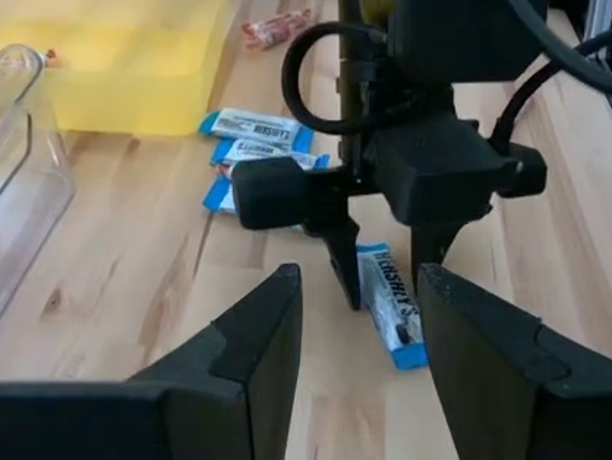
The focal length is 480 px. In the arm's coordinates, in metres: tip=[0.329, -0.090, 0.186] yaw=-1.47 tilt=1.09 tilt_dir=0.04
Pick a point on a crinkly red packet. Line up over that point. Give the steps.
Crinkly red packet: pixel (271, 32)
Spot straight below the gripper: below the picture
Gap right in the picture ≈ -0.044 m
Gap up in the picture ≈ 0.409 m
Picture right, in the arm's axes = (cos(yaw), sin(yaw)) = (cos(-1.47), sin(-1.47)) = (0.101, -0.995)
Picture up, in the arm's axes = (-sin(yaw), cos(yaw)) = (0.995, 0.101)
Move = gap right · picture right + gap up · picture up = -0.044 · (0.101, -0.995) + 0.409 · (0.995, 0.101) = (0.403, 0.085) m
New position = tip + move = (0.329, -0.090) + (0.403, 0.085) = (0.732, -0.005) m
Length of the move = √(0.403² + 0.085²) = 0.412 m
Lined up to begin with (within 0.02 m)? 0.412 ≥ 0.02, so no
